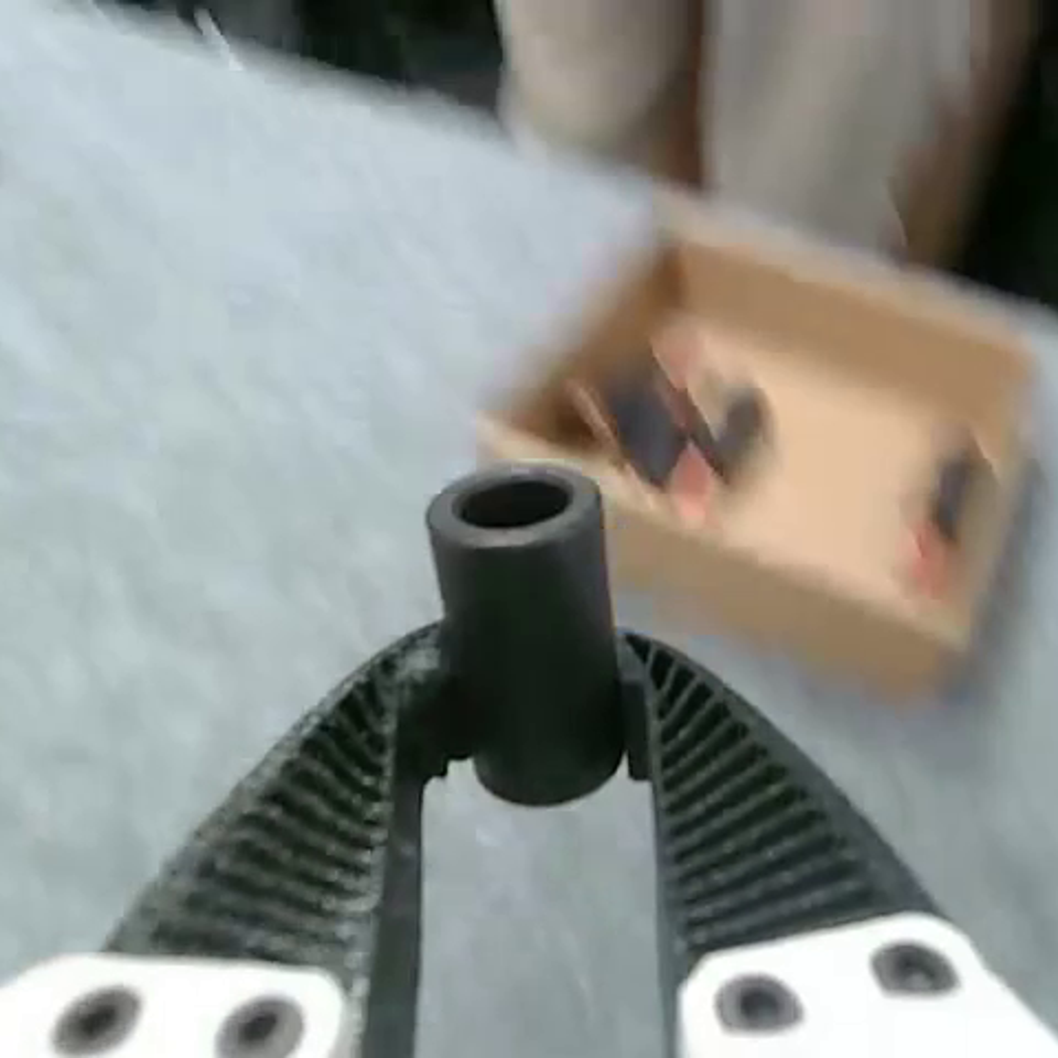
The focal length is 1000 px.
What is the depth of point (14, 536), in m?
0.31
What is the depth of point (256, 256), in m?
0.42
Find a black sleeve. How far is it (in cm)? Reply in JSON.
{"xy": [527, 629], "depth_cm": 11.6}
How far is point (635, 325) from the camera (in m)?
0.39
